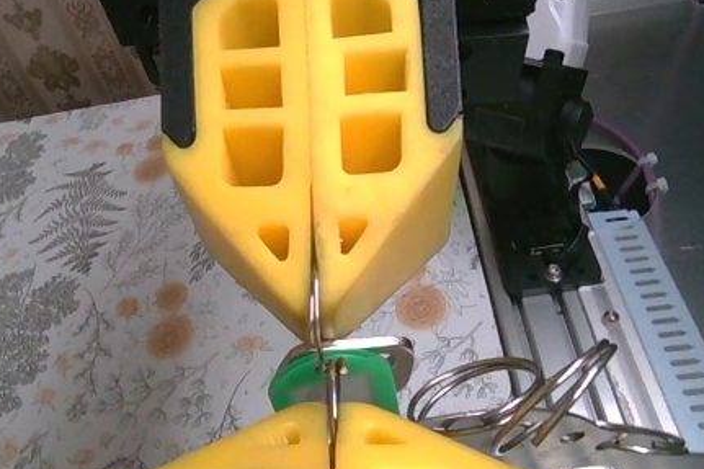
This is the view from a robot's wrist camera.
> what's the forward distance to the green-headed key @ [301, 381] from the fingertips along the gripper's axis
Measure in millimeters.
11 millimetres
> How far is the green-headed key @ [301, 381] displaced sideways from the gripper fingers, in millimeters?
left 5 millimetres
